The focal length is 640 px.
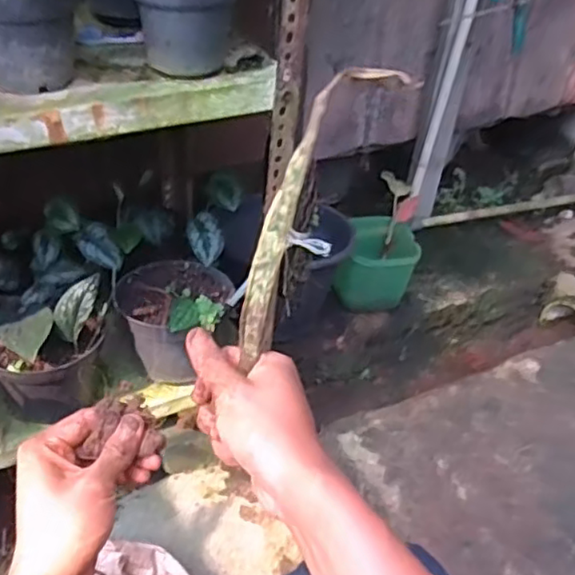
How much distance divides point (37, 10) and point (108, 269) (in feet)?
1.28

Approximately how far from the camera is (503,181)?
206.3cm

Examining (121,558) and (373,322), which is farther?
(373,322)

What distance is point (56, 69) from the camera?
686 mm

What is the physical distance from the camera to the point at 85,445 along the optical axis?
42.8 cm

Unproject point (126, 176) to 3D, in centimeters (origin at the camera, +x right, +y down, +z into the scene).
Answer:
(-26.8, -17.4, 107.3)

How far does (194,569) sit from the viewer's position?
0.88 meters

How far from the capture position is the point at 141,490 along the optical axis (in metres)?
0.99

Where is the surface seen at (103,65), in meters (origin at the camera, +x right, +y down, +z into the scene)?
(-0.224, -0.258, 0.803)

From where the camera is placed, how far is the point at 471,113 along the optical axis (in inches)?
65.92

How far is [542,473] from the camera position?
3.665ft

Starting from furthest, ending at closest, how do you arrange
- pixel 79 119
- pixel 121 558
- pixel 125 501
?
pixel 125 501
pixel 121 558
pixel 79 119

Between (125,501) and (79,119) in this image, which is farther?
(125,501)

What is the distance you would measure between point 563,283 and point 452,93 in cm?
53.1

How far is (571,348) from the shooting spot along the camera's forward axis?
140.3cm

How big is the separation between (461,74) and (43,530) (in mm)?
1328

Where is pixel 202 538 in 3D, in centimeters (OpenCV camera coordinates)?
(-13.1, 39.0, 92.4)

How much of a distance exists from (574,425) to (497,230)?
0.74 m

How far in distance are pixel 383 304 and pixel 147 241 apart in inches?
25.27

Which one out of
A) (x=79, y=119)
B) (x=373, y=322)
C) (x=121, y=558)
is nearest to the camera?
(x=79, y=119)

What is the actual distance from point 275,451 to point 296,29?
1.709ft

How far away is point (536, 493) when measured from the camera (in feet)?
3.56
